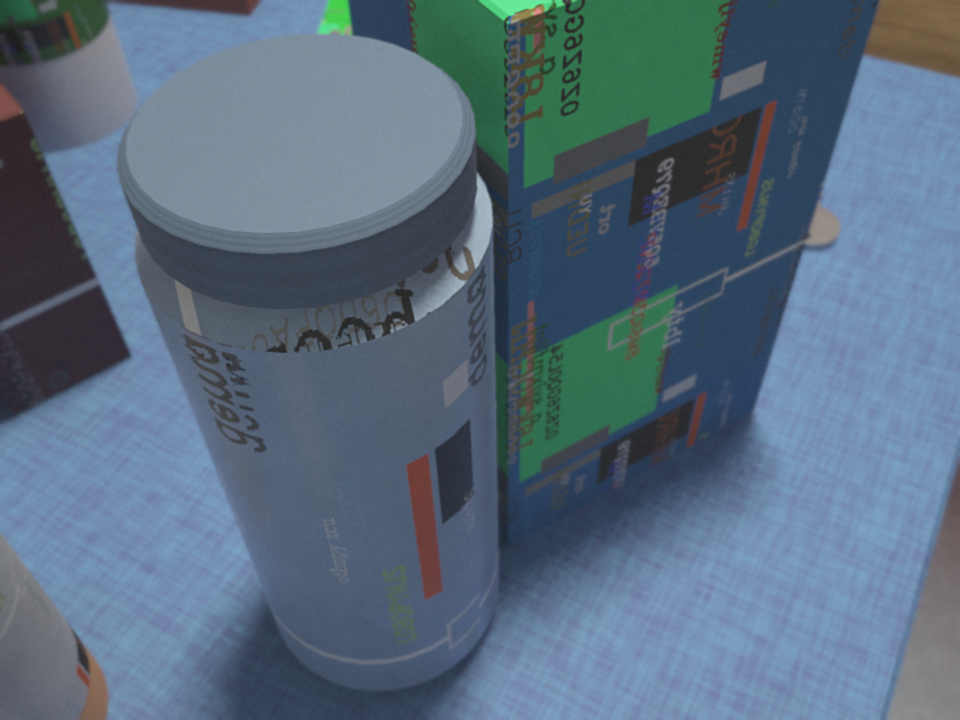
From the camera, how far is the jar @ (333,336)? 14.7 cm.
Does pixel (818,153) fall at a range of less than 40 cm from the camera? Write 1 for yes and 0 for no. 1
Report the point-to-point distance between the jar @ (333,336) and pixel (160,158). 3.7 cm.
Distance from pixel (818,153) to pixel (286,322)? 14.1 cm.
